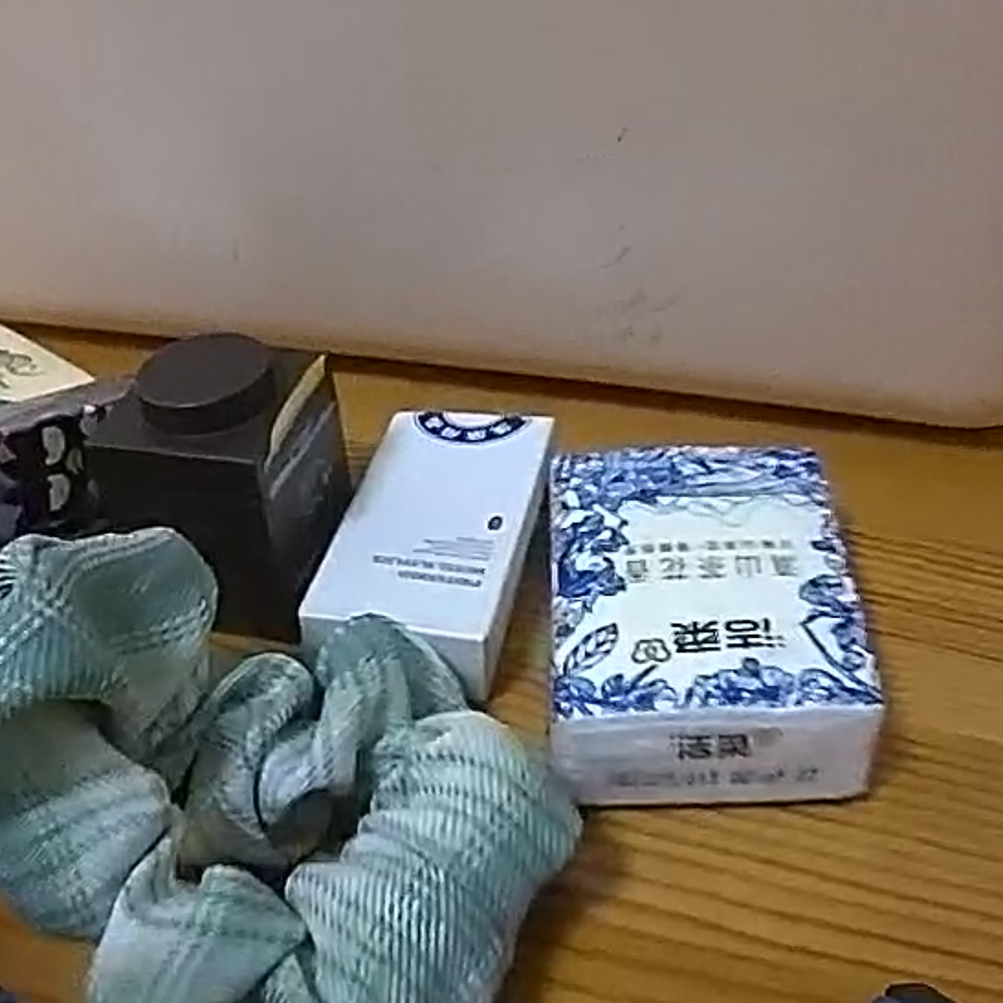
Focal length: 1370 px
(1) After setting the jaws for the blue-and-white tissue pack and then reaching for the beige plastic bin at (529,129), is the jaw gap too narrow or too wide?
Solution: too narrow
(2) Would the black cube at (217,477) sit on the left once the photo is rotated through 180 degrees?
Solution: no
(3) Suppose this photo were printed on window glass so it reads correctly from indoors. Seen from outdoors, is the green scrunchie to the left or right of the blue-and-white tissue pack?
Solution: right
(4) For the black cube at (217,477) to come early in a sideways sweep across the picture, which side should the sweep start on, left or right?
Solution: left
(5) If you rotated this photo by 180 degrees, would the blue-and-white tissue pack be the lower of the two, compared with the green scrunchie?
Solution: yes
(6) To switch this shot from landscape to portrait, suppose you rotate it a quarter turn to the right, clockwise. Would the blue-and-white tissue pack then sit below or above the green scrunchie?
Solution: below
